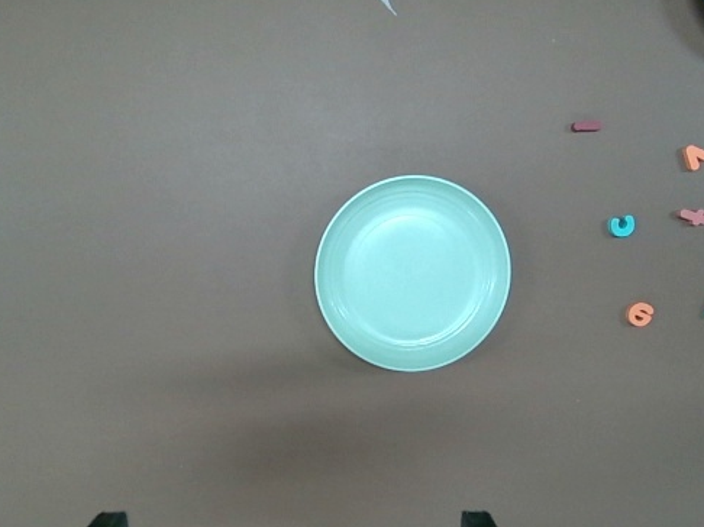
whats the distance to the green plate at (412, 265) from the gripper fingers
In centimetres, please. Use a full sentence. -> The Euclidean distance from the gripper fingertips to the green plate at (412, 265) is 44.3 cm.
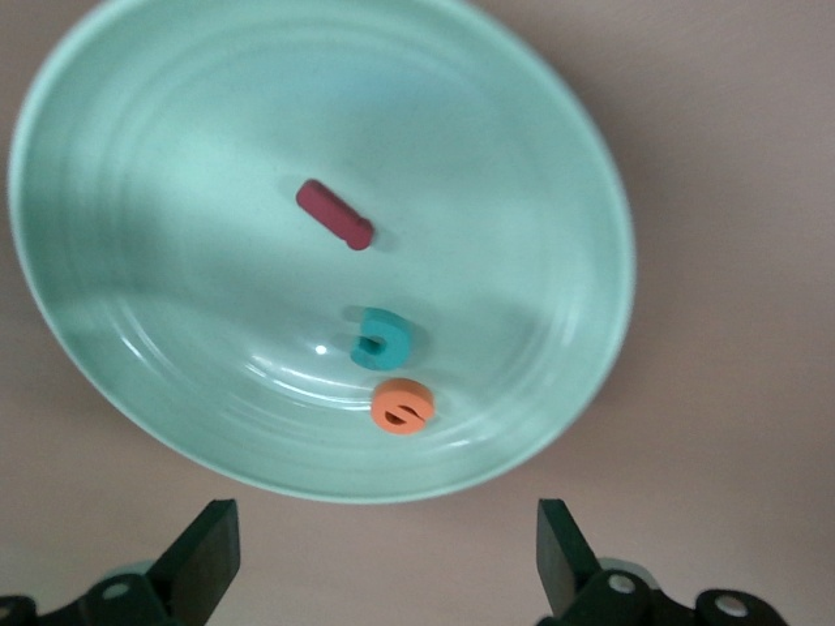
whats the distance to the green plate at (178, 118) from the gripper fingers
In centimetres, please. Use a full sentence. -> The Euclidean distance from the gripper fingertips to the green plate at (178, 118) is 13.9 cm.
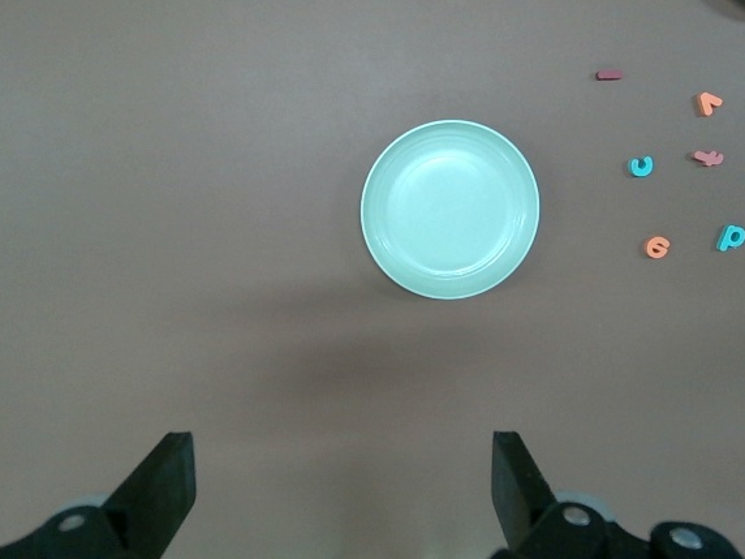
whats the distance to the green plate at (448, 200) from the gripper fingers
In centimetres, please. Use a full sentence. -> The Euclidean distance from the gripper fingertips to the green plate at (448, 200) is 43.7 cm.
